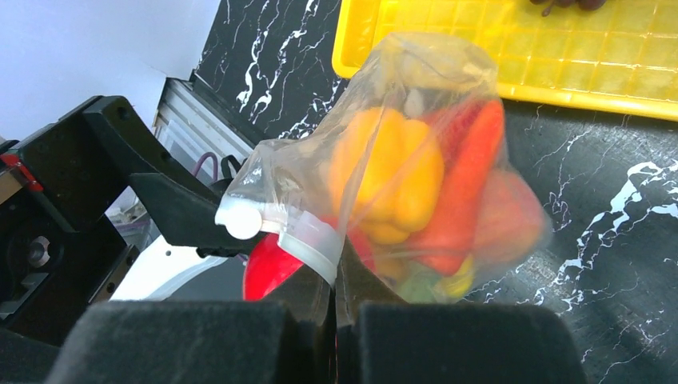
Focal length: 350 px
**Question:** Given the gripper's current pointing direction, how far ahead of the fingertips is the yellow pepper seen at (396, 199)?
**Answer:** approximately 24mm

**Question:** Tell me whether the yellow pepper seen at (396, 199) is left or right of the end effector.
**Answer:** right

